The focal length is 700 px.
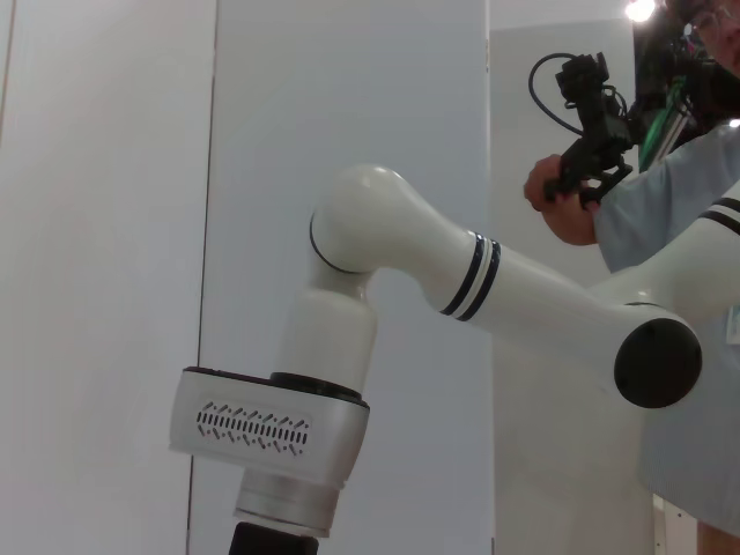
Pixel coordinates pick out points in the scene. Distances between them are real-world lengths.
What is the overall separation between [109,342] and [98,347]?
0.063 feet

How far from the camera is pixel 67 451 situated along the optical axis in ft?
2.226

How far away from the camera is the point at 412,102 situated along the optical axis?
0.961 metres

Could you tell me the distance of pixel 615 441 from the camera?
5.965ft

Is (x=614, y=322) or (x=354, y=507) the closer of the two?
(x=614, y=322)

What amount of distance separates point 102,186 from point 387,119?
39.8 centimetres

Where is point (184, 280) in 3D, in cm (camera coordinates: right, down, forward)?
(-22.8, -0.2, 90.6)

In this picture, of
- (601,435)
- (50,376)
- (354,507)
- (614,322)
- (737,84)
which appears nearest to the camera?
(614,322)

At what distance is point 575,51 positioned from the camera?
200.5 cm

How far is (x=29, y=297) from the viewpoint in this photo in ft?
2.058

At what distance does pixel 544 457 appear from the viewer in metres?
1.854

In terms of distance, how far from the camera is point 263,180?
3.188ft

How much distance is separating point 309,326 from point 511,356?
1517mm

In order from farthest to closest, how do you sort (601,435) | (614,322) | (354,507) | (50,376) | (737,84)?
(601,435) → (737,84) → (354,507) → (50,376) → (614,322)

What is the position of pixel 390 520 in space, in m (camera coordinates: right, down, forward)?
(0.034, 0.293, 0.865)

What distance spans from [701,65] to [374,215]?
1147 mm

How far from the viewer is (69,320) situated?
68.2 cm

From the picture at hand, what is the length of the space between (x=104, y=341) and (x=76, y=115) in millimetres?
230

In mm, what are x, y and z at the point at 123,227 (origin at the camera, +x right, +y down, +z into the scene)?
(-261, -59, 773)

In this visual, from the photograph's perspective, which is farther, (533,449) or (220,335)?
(533,449)

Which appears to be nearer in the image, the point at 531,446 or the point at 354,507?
the point at 354,507

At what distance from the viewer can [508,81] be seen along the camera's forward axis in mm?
2035

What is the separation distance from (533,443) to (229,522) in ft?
3.778
